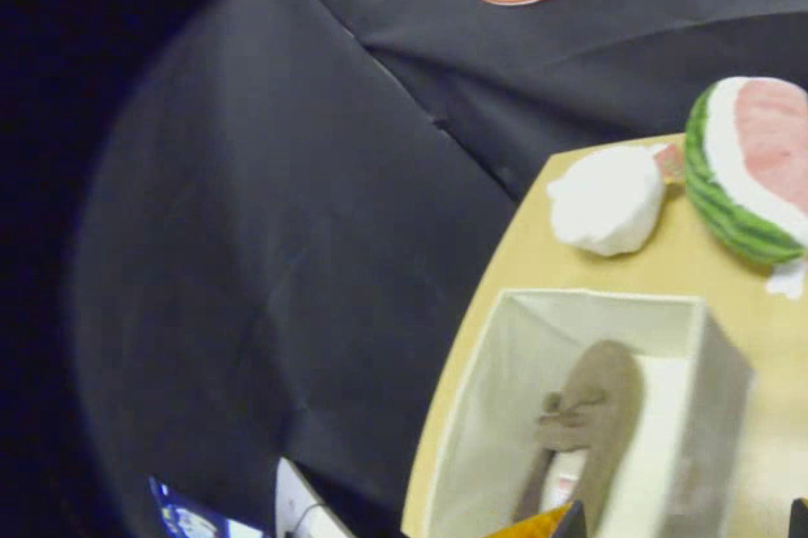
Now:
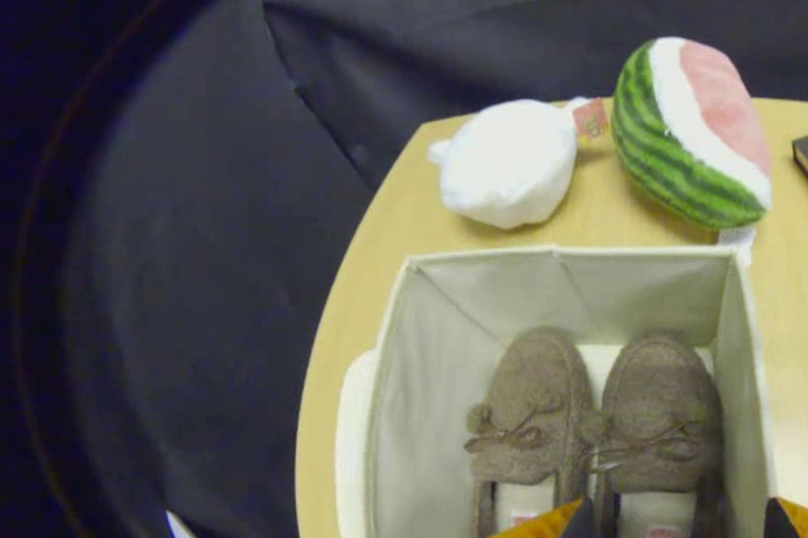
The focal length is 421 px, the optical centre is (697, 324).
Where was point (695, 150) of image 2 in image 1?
[735, 196]
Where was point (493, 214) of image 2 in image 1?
[590, 246]
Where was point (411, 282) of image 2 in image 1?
[504, 306]
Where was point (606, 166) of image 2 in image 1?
[687, 201]
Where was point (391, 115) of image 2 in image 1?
[528, 143]
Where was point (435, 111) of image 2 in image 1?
[566, 140]
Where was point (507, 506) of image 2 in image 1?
[560, 471]
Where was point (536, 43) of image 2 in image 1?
[638, 80]
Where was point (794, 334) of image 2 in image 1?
out of view
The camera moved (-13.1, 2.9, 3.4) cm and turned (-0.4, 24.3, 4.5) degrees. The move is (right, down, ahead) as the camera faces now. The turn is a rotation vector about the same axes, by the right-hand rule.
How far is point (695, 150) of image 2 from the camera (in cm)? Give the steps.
In image 1: (735, 196)
Lens distortion: too large to triangulate
Estimated depth ≈ 32.3 cm
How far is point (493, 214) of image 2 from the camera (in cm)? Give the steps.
In image 1: (590, 246)
Lens distortion: too large to triangulate
Estimated depth ≈ 35.3 cm
